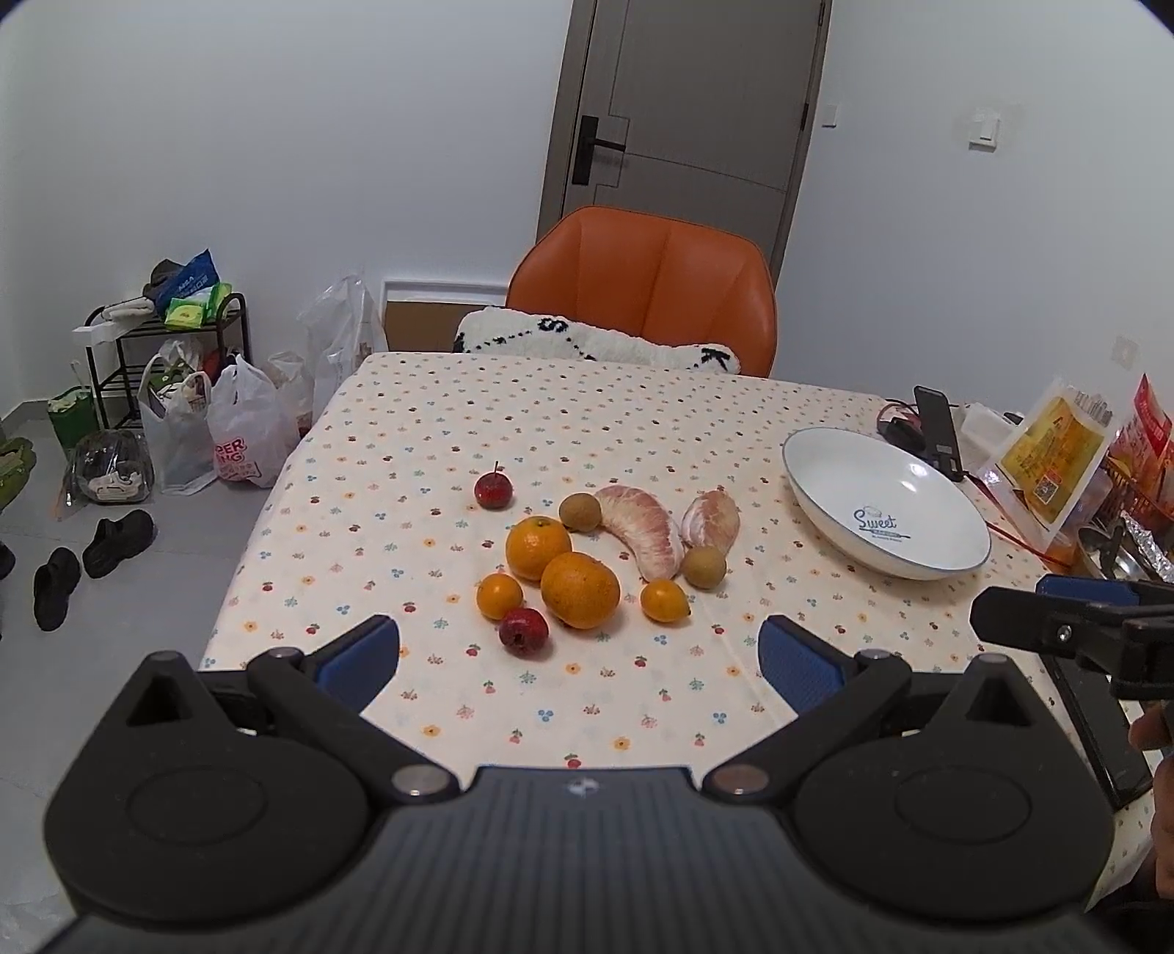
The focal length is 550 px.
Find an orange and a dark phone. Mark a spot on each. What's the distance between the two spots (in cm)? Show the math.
Orange: at (580, 591), depth ~ 28.1 cm
Dark phone: at (939, 435), depth ~ 55.2 cm
Difference across the image ~ 44.3 cm
Depth difference = 55.2 - 28.1 = 27.1 cm
Distance = sqrt(difference across the image**2 + depth difference**2) = sqrt(44.3**2 + 27.1**2) = 51.9 cm
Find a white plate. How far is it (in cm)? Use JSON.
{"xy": [882, 505], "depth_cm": 45.2}
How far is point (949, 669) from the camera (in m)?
0.297
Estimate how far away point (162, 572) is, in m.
1.131
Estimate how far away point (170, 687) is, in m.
0.070
